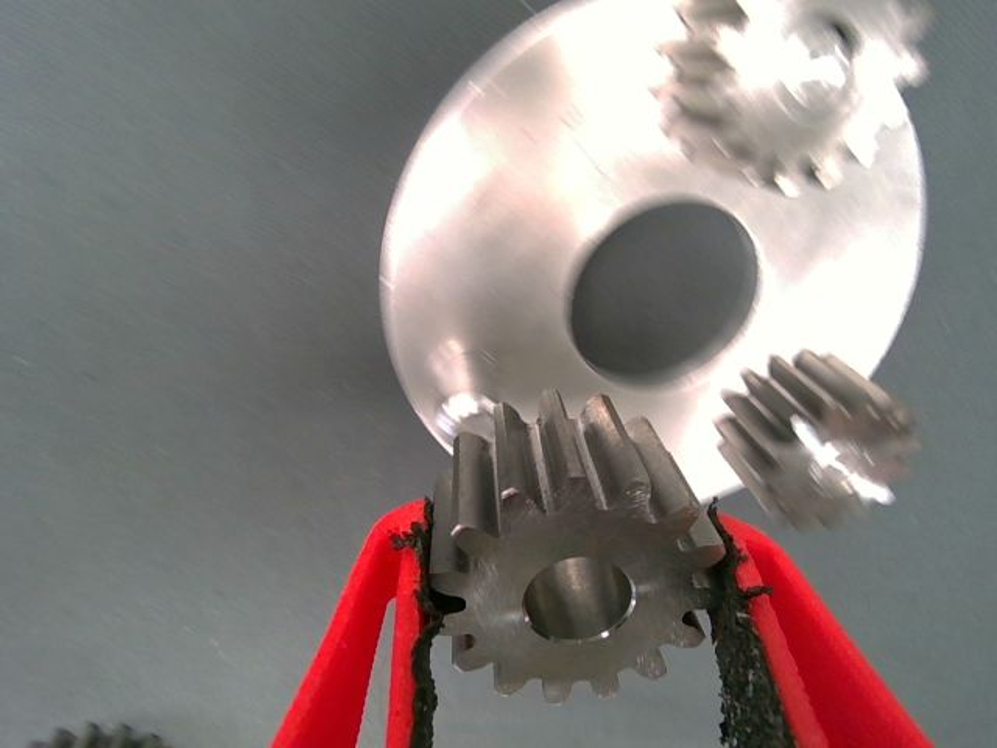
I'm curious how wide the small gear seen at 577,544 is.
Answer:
3.9 centimetres
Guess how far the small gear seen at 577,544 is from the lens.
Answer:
8.0 centimetres
